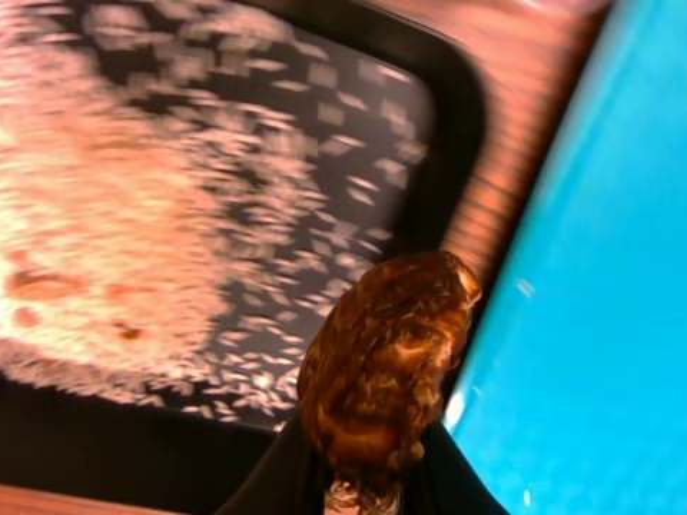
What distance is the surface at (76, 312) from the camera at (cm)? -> 18.3 centimeters
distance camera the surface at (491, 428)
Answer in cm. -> 22.0 centimeters
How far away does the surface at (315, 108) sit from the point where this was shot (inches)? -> 6.2 inches
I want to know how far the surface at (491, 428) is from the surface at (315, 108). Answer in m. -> 0.167 meters
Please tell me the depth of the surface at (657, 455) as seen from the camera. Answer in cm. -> 23.2 centimeters
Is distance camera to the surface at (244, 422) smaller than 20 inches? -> yes
